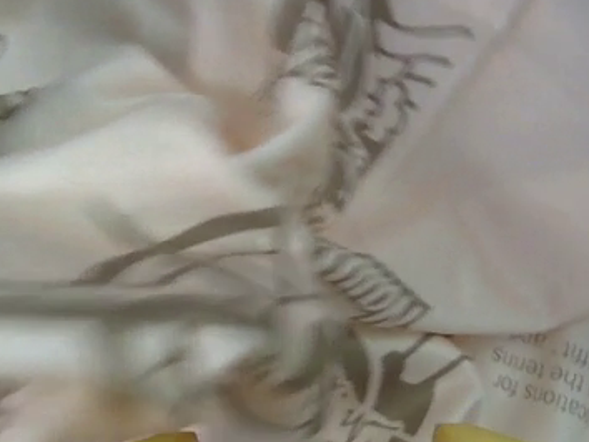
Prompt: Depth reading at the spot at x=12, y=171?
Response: 101 mm

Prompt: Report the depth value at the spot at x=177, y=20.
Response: 208 mm

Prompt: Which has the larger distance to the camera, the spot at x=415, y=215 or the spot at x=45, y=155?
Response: The spot at x=415, y=215

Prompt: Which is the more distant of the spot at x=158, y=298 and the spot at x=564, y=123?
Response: The spot at x=564, y=123

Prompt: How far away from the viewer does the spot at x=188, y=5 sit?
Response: 206 mm

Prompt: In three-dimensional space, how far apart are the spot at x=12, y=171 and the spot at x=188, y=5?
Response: 122 mm

